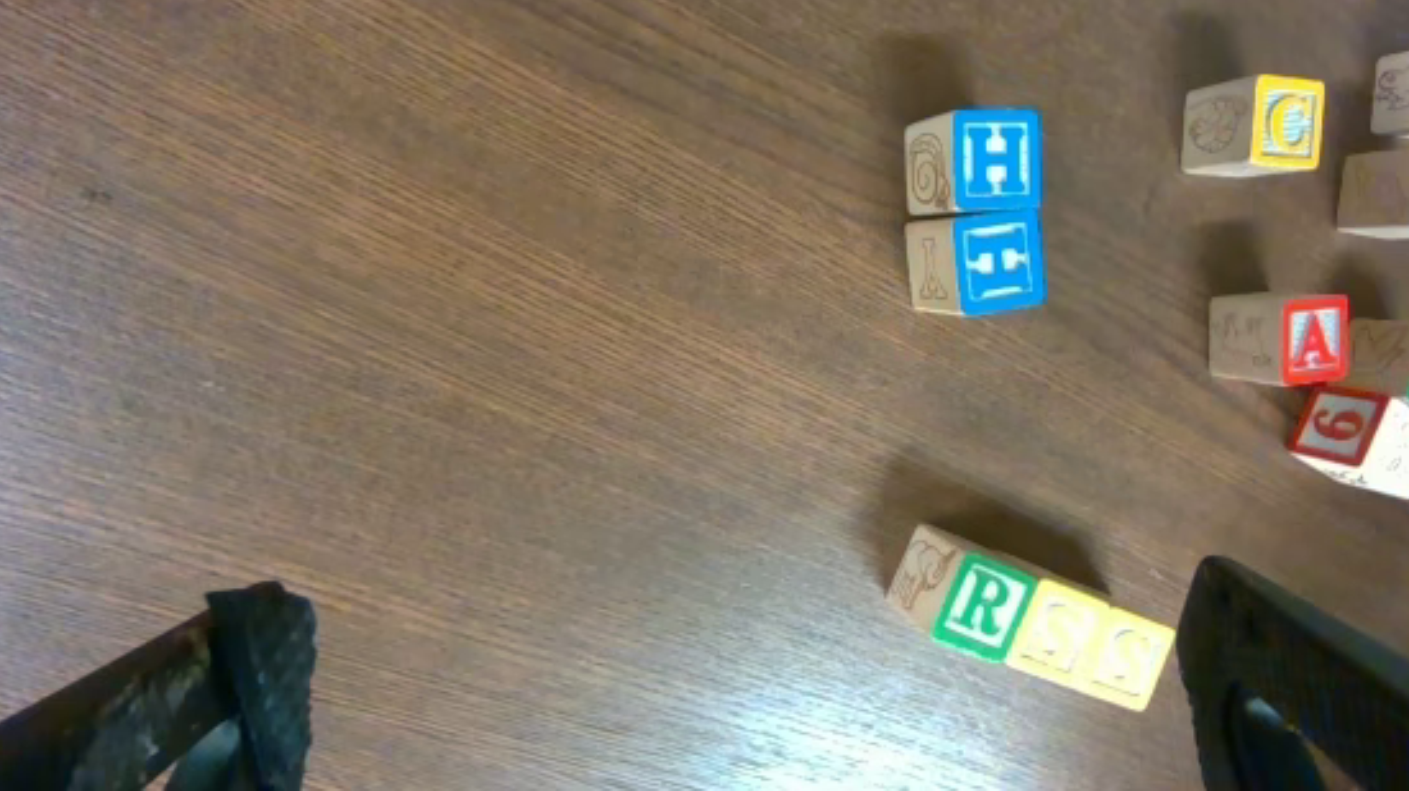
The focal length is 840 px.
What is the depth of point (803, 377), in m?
0.274
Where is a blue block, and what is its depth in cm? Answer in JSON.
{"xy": [995, 239], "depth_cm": 25.6}
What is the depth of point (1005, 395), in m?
0.295
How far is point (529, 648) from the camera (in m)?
0.256
